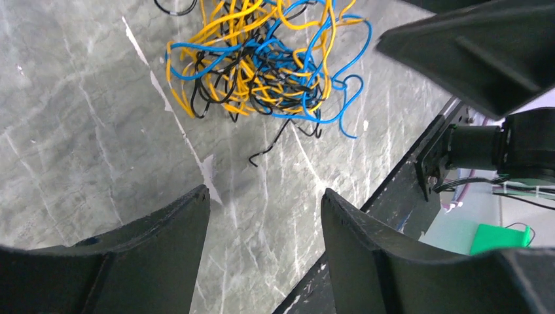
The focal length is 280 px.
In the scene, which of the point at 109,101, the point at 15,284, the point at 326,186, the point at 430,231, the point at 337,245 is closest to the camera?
the point at 15,284

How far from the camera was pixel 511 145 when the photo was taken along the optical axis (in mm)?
340

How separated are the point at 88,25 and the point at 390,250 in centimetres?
15.4

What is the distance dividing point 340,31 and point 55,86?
8.49 inches

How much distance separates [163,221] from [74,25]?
10.2 cm

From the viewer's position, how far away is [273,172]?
209 mm

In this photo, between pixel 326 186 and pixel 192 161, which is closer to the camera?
pixel 192 161

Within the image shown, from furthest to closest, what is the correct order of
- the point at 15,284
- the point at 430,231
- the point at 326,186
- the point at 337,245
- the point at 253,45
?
the point at 430,231 > the point at 326,186 > the point at 253,45 > the point at 337,245 > the point at 15,284

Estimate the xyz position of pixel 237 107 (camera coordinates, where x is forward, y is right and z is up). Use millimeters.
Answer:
(183, -26, 33)

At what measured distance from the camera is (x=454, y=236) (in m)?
0.49

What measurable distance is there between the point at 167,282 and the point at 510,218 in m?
0.96

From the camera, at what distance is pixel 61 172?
0.13m

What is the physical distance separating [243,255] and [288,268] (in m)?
0.05

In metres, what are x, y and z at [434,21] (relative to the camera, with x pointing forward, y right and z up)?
(0.134, 0.076, 0.066)

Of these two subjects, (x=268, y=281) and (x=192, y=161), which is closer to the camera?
(x=192, y=161)

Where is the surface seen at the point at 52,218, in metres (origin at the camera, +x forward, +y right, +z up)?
(0.125, -0.100, -0.027)

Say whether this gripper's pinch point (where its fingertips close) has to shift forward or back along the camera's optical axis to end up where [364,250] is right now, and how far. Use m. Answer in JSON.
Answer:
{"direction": "back", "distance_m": 0.074}

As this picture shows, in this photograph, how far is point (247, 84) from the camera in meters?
0.17

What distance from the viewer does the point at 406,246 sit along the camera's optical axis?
0.07 metres

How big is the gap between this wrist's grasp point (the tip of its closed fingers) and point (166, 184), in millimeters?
56

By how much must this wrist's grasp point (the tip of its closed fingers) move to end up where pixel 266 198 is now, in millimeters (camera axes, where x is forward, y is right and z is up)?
(57, -1, -12)

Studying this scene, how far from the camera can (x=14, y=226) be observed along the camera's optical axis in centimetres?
11.7

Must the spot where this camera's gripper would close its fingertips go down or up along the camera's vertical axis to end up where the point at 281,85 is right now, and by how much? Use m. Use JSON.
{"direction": "up", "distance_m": 0.064}

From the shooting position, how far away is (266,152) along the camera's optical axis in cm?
20.4

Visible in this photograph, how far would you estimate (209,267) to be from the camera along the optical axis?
7.05 inches

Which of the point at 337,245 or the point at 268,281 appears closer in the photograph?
the point at 337,245

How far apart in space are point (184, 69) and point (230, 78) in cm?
2.6
